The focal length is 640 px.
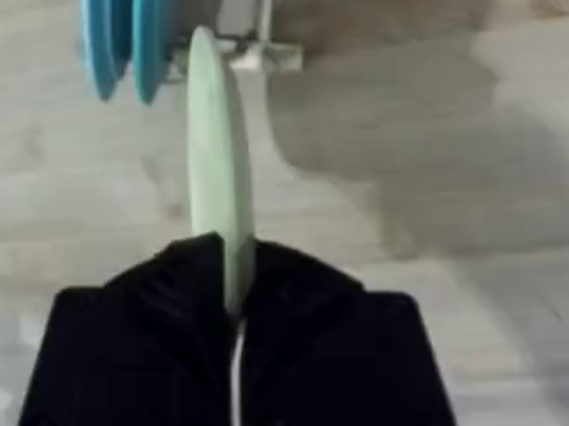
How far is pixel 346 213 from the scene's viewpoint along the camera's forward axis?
417mm

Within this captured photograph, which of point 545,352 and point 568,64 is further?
point 545,352

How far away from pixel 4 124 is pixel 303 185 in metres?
0.204

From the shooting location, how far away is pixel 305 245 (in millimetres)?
425

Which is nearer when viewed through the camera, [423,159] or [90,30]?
[90,30]

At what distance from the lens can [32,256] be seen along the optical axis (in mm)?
446

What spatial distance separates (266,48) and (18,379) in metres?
0.316

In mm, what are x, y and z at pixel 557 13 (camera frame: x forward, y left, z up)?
(370, -150, 111)

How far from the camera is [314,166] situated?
1.340 feet

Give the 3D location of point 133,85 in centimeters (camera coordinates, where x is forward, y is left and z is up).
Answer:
(40.2, 9.7, 8.1)

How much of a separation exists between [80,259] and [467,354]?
0.271 m

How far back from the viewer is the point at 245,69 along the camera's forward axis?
0.393 meters

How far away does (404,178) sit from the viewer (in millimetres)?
406

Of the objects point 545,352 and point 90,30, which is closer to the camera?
point 90,30

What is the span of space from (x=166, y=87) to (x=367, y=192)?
0.143 meters

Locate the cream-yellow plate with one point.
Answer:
[217, 146]

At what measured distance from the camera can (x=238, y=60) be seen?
0.376m

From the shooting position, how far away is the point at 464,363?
44.1cm
